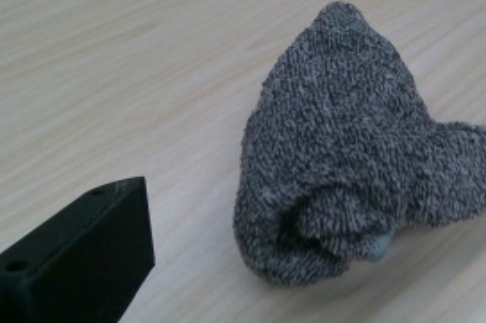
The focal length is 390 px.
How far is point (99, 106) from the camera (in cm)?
21.9
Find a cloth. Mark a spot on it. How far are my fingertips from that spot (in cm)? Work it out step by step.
Where the fingertips would meet: pixel (339, 193), depth ≈ 11.2 cm
Cloth: pixel (358, 168), depth ≈ 13.6 cm
Ahead = object depth - fingertip depth = 13.6 - 11.2 = 2.4 cm
Right of the fingertips ≈ 0.9 cm
Down from the fingertips ≈ -0.7 cm
Total distance = sqrt(ahead^2 + right^2 + down^2) = sqrt(2.4^2 + 0.9^2 + (-0.7)^2) = 2.7 cm
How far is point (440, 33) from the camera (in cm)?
24.5
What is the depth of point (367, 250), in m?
0.142
